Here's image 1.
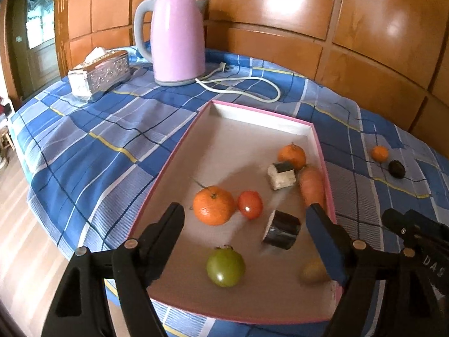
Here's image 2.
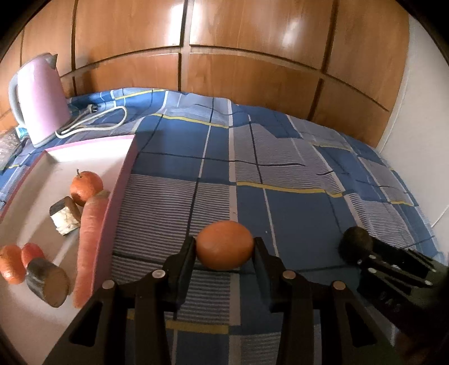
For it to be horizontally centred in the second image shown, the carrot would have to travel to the right.
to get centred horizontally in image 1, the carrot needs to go left.
